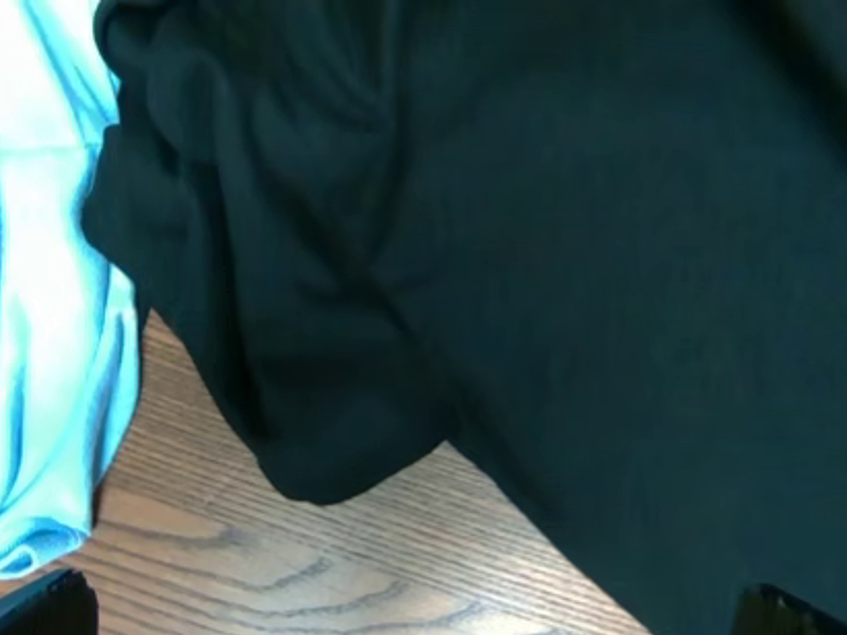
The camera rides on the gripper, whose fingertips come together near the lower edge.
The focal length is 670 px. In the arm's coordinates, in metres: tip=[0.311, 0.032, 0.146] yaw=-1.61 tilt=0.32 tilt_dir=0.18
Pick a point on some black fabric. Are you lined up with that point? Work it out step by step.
Black fabric: pixel (631, 244)
Where the gripper would land: (442, 405)
Gap right in the picture ≈ 0.064 m
Gap up in the picture ≈ 0.059 m
Picture right, in the arm's axes = (cos(yaw), sin(yaw)) = (cos(-1.61), sin(-1.61)) = (-0.039, -0.999)
Picture up, in the arm's axes = (-sin(yaw), cos(yaw)) = (0.999, -0.039)
Move = gap right × picture right + gap up × picture up = 0.064 × (-0.039, -0.999) + 0.059 × (0.999, -0.039) = (0.056, -0.066) m
New position = tip + move = (0.311, 0.032) + (0.056, -0.066) = (0.367, -0.034) m
Distance to move = √(0.056² + (-0.066)²) = 0.087 m
Lined up (within 0.02 m)? 0.087 ≥ 0.02, so no
